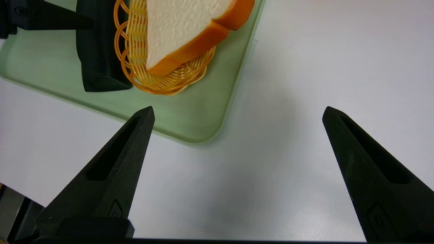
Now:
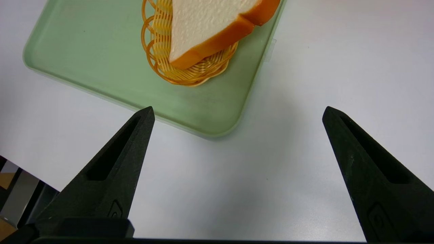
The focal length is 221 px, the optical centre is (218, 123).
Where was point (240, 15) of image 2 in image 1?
[212, 20]
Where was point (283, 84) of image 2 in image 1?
[265, 86]
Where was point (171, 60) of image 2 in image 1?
[147, 68]
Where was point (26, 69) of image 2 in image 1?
[3, 81]
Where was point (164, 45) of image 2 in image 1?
[141, 51]
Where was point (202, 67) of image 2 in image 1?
[181, 73]
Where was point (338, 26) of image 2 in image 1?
[319, 24]
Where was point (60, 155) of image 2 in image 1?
[42, 169]
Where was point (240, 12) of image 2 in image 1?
[212, 17]
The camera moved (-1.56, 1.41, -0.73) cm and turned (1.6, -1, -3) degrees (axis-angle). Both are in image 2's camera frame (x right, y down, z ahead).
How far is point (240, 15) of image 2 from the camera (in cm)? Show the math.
In image 1: (212, 20)
Lens distortion: small
With the camera's turn undone = (212, 20) rotated by (-1.6, 1, 3) degrees = (221, 27)
Shift in x = 221 - 240 = -19 px
Pixels from centre = 221 - 218 = 3 px
Depth = (focal length · move right - pixels from centre · move ahead) / shift = (221 · (-1.56) - 3 · (-0.73)) / (-19) = (-344.76 - (-2.19)) / (-19) = -342.57 / (-19) = 18.0 cm
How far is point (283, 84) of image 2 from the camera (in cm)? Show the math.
In image 1: (265, 86)
Lens distortion: small
With the camera's turn undone = (265, 86) rotated by (-1.6, 1, 3) degrees = (271, 95)
Shift in x = 271 - 283 = -12 px
Pixels from centre = 271 - 218 = 53 px
Depth = (focal length · move right - pixels from centre · move ahead) / shift = (221 · (-1.56) - 53 · (-0.73)) / (-12) = (-344.76 - (-38.69)) / (-12) = -306.07 / (-12) = 25.5 cm
